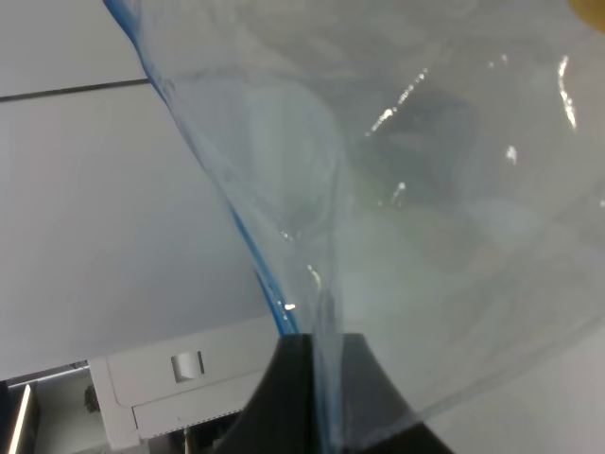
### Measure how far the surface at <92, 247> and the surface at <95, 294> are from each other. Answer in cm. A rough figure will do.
6 cm.

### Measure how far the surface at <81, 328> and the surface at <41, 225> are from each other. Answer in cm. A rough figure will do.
14 cm.

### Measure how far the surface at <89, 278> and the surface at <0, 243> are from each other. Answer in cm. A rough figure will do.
9 cm.

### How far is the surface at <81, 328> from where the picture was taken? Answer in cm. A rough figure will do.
66 cm.

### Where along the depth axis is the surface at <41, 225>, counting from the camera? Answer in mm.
583 mm.

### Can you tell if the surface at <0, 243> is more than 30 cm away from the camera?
Yes.

